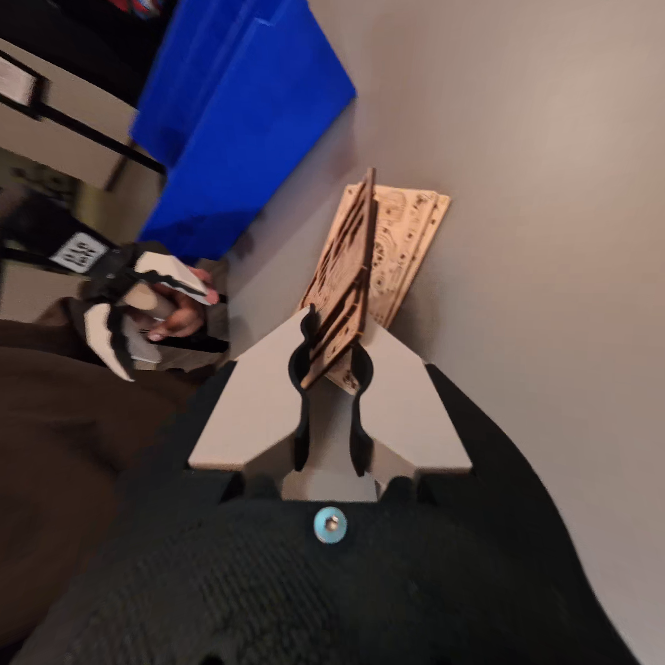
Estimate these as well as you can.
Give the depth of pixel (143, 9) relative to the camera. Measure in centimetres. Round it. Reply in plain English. The camera sees pixel (143, 9) at a depth of 68 centimetres.
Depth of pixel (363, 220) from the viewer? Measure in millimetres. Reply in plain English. Along the camera's viewing axis, pixel (363, 220) is 119 millimetres out.
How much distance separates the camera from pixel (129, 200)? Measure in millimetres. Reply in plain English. The camera sees pixel (129, 200) at a depth of 3472 millimetres.
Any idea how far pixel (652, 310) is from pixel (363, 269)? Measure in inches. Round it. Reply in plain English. A string stretched from pixel (652, 310) to pixel (363, 269) would measure 6 inches.
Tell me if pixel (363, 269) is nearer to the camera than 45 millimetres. nope
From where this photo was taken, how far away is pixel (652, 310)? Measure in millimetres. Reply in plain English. In this image, the depth of pixel (652, 310) is roughly 132 millimetres.
